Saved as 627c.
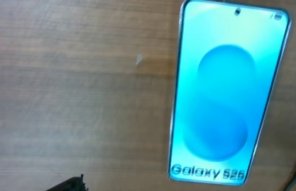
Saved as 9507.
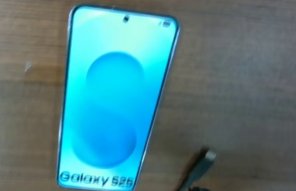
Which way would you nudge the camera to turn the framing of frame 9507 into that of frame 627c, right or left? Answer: left
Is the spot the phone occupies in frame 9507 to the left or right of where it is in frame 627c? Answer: left
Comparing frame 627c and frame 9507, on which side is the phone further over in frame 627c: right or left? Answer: right
